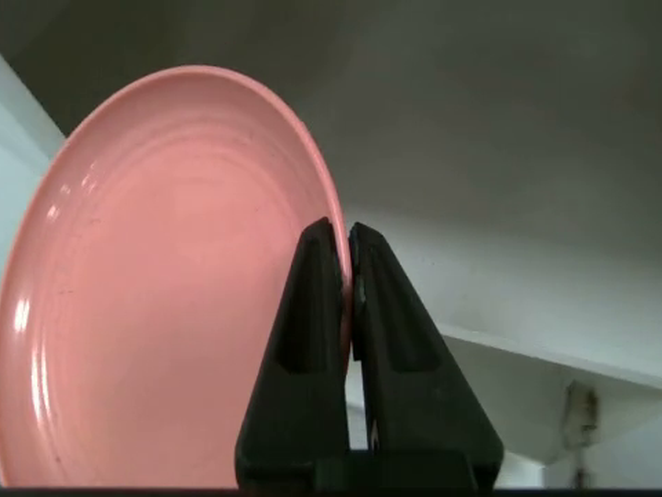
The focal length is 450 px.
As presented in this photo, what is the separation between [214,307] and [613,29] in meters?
0.445

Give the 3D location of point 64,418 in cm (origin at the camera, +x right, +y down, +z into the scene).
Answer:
(-11.0, 7.0, 17.8)

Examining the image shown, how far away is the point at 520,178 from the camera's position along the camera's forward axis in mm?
342

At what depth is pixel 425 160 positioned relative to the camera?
36.4 cm

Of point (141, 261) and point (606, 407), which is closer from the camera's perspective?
point (141, 261)

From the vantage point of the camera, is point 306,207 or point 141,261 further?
point 141,261

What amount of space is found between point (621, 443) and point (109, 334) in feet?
1.160

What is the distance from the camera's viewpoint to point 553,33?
42.1 centimetres

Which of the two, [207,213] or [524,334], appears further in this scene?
[524,334]

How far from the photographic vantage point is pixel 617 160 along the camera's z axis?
13.36 inches

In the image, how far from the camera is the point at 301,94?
1.401ft

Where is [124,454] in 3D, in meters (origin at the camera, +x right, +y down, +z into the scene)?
(-0.078, 0.078, 0.164)

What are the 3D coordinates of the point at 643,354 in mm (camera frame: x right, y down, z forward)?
(180, 61, 267)

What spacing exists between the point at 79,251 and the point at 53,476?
0.089m

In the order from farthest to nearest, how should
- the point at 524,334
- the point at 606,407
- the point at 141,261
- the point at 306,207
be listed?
the point at 606,407
the point at 524,334
the point at 141,261
the point at 306,207

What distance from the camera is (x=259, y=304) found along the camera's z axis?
0.149 meters

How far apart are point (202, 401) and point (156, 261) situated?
0.185 feet

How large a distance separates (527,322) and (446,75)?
240 millimetres

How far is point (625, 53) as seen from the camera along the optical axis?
1.297ft

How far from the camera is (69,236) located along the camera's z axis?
185 millimetres

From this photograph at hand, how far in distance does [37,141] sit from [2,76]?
3.4 centimetres

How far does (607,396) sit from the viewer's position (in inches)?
14.50

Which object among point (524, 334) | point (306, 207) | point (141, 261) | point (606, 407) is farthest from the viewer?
point (606, 407)
